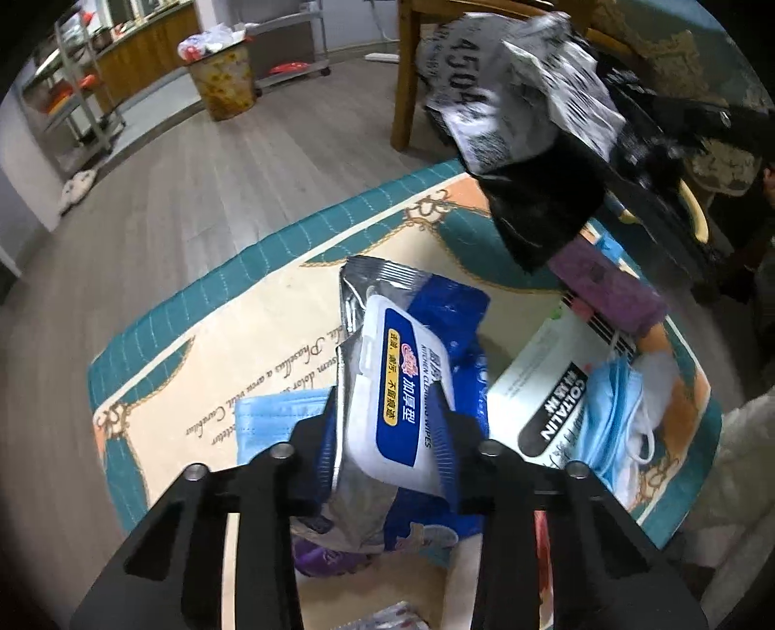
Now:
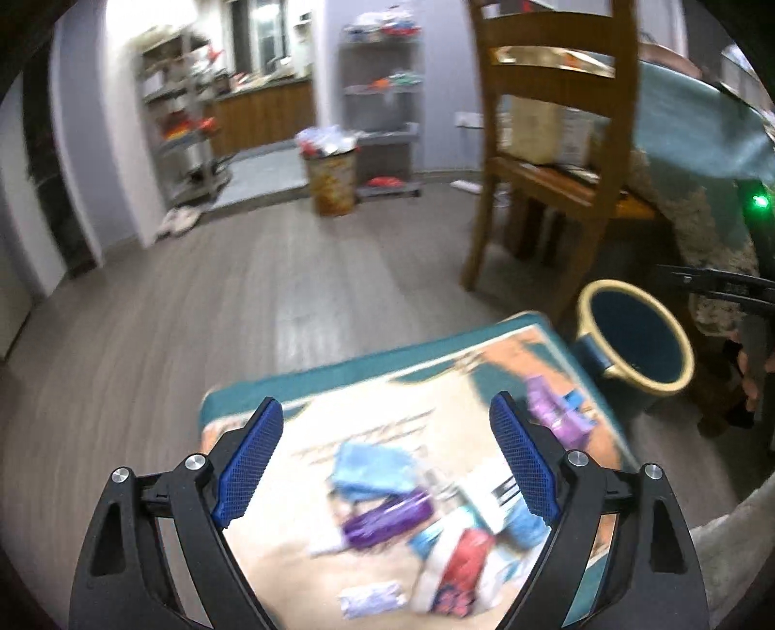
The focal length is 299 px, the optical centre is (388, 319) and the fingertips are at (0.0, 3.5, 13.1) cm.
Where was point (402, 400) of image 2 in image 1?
[332, 289]
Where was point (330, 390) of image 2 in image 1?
[221, 307]
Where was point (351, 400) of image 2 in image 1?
[254, 313]
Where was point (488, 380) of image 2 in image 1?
[467, 233]
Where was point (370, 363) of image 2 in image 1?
[271, 247]
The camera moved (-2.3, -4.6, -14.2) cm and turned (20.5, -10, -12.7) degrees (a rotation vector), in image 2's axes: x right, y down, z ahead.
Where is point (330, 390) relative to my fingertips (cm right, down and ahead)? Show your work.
Same point in image 1: (221, 307)
Lens distortion: too large to triangulate
Depth by eye: about 35.5 cm
Right of the camera: about -7.2 cm
Down from the camera: about 8.7 cm
From the fingertips = (right, down, depth) - fingertips = (-7.2, 8.7, 35.5) - (0.0, 3.5, 13.1) = (-7.2, 5.2, 22.4) cm
Is that point where the fingertips would close? no
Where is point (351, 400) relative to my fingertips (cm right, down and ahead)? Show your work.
Same point in image 1: (254, 313)
Lens distortion: too large to triangulate
Depth by eye: about 34.6 cm
Right of the camera: about -4.5 cm
Down from the camera: about 9.7 cm
From the fingertips = (right, down, depth) - fingertips = (-4.5, 9.7, 34.6) - (0.0, 3.5, 13.1) = (-4.5, 6.2, 21.5) cm
Is that point where the fingertips would close? no
